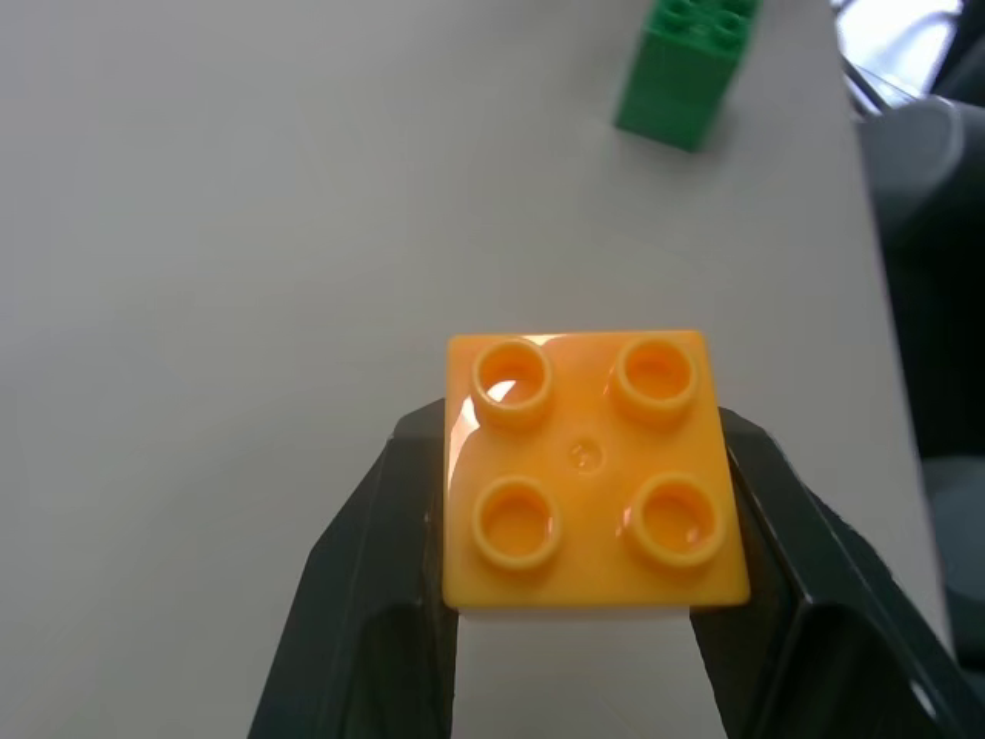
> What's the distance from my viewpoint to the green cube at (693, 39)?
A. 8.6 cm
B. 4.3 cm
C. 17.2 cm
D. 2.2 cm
C
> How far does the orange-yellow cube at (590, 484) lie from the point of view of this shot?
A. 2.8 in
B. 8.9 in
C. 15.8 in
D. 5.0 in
A
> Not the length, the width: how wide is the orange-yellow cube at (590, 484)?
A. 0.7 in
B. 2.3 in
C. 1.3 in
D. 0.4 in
C
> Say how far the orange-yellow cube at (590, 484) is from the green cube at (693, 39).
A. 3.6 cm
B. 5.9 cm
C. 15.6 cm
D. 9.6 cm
C
